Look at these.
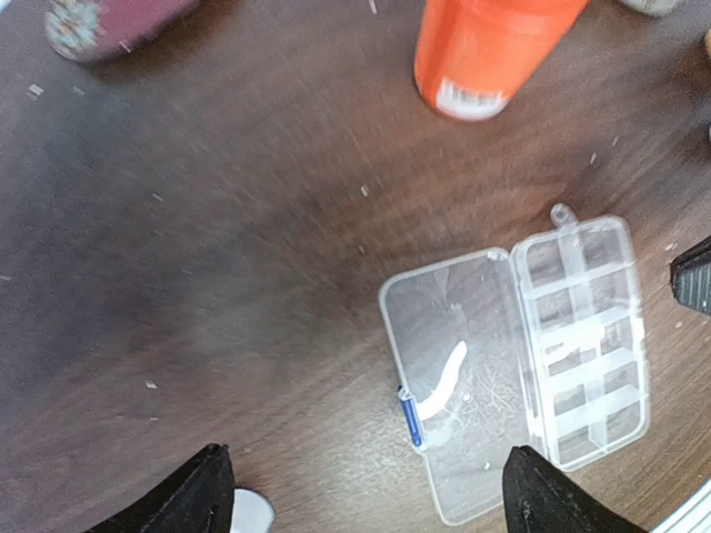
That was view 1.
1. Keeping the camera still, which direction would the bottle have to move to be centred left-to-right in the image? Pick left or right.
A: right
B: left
B
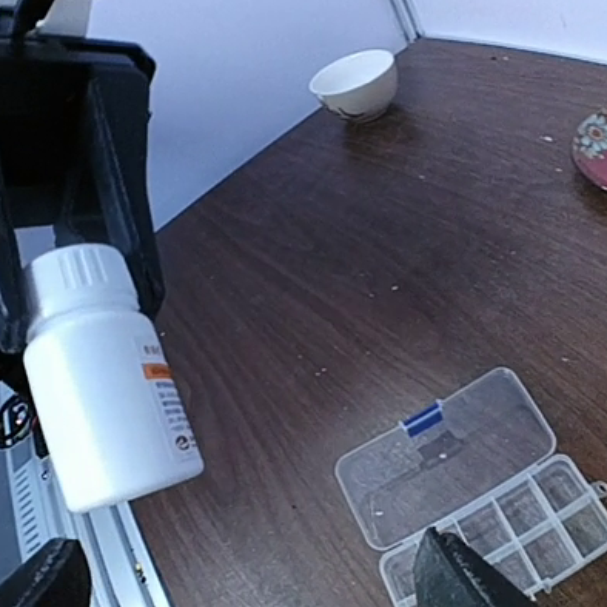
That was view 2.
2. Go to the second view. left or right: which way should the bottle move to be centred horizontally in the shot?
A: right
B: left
A
